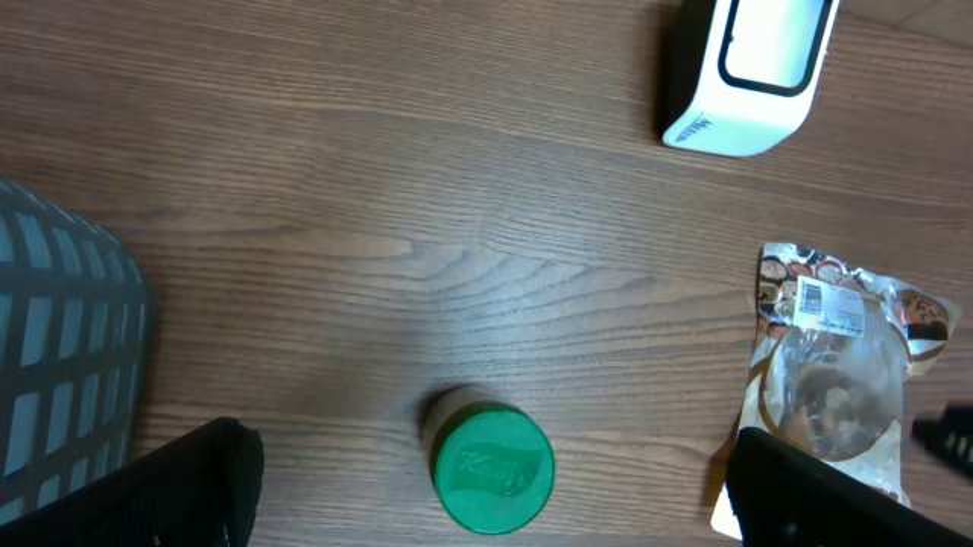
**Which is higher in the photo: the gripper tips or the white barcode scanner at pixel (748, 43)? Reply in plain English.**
The white barcode scanner at pixel (748, 43) is higher in the photo.

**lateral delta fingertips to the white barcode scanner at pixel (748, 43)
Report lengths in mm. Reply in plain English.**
Should be 173 millimetres right.

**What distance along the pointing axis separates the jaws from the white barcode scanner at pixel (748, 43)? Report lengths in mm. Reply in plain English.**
About 289 millimetres along the axis.

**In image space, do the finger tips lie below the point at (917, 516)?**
No.

